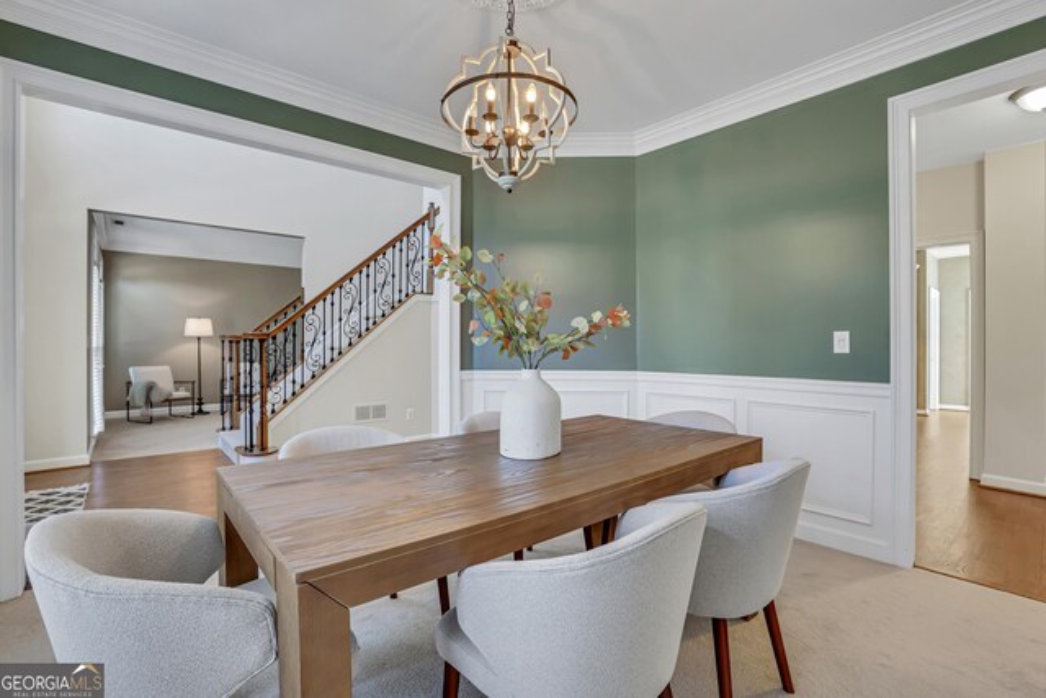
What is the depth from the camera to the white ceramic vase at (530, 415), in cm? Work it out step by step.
Opposite edges: (530, 369), (530, 460)
Physical span parallel to the image plane ≈ 32.9 cm
Apparent span = 460 - 369 = 91 px
Focal length ≈ 490 px
Distance from the camera = focal length · physical span / apparent span = 490 · 32.9 / 91 = 177.2 cm
